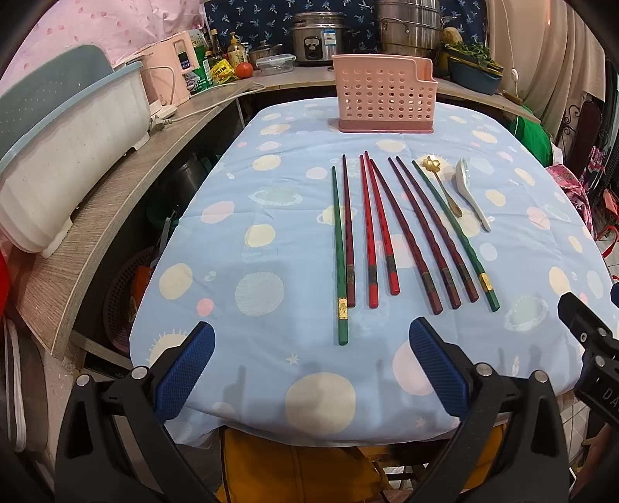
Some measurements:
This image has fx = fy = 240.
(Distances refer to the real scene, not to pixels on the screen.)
Going straight from pixel <152, 360> to pixel <272, 206> covers 22.6 cm.
From the lens, pixel <150, 105> is about 42.8 cm away.
The straight-line distance between pixel <339, 84> and pixel <185, 313> is 40.5 cm.
The depth of pixel <152, 360> is 18.0 cm.
Of pixel <302, 243> and pixel <272, 206>, the shallower in depth is pixel <302, 243>.
The distance between the lens and pixel <402, 164> is 31.2 cm.
Between pixel <402, 164> and pixel <150, 105>, the distance is 61.9 cm.
